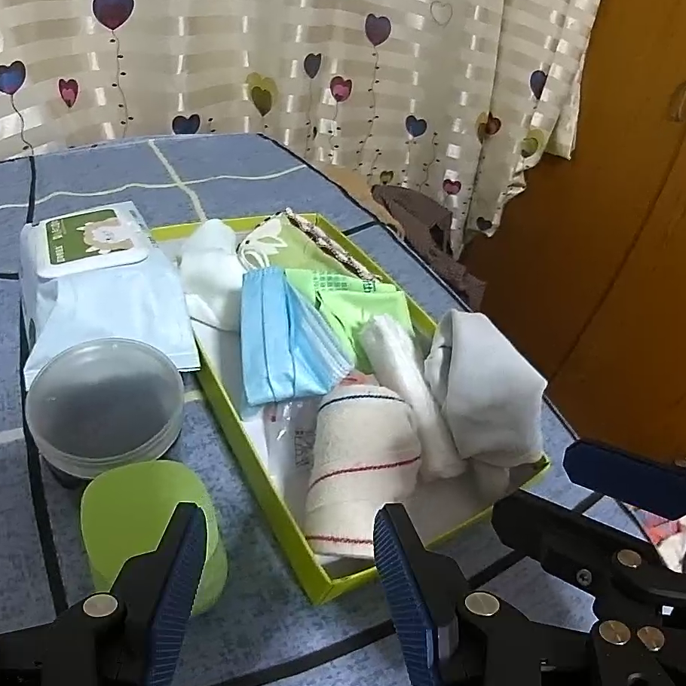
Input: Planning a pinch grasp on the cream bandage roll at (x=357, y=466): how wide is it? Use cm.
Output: 4.8 centimeters.
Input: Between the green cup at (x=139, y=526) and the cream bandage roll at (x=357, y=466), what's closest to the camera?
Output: The green cup.
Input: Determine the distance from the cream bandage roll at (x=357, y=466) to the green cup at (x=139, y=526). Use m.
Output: 0.092 meters.
